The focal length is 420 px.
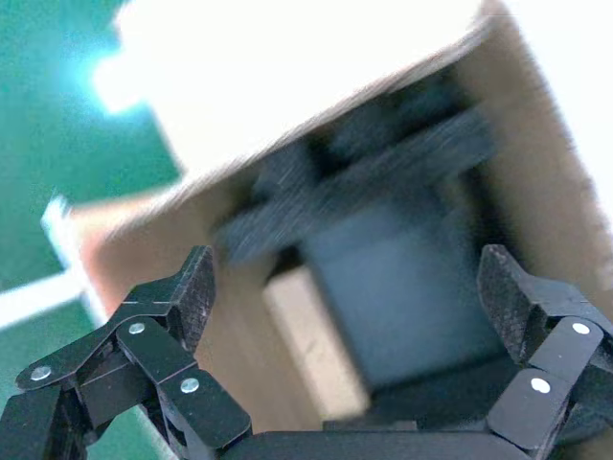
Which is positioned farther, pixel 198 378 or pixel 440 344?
pixel 440 344

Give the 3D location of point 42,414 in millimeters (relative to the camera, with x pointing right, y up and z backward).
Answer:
(-52, -36, -81)

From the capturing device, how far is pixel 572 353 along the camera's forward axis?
0.305ft

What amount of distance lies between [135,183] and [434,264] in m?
0.335

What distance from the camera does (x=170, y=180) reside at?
0.454 meters

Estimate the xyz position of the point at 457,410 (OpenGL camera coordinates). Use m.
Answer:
(0.143, -0.172, -0.390)

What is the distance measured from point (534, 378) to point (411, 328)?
15.31 inches

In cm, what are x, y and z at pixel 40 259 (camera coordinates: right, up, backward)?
(-32.9, -3.6, -51.9)

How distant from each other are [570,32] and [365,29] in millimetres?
172

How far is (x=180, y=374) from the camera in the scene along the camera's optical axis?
9.1cm

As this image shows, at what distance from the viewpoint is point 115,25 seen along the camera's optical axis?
419 mm

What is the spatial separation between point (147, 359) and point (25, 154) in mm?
490

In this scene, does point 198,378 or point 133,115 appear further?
point 133,115

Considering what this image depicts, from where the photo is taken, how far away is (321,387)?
471 millimetres

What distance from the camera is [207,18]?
397 mm

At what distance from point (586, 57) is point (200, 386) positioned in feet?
1.343

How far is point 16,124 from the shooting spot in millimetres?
469

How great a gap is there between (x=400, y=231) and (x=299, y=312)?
139mm

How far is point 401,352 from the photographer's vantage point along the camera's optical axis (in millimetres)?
468

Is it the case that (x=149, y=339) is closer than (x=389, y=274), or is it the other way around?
(x=149, y=339)

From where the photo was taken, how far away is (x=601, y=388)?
9.7cm
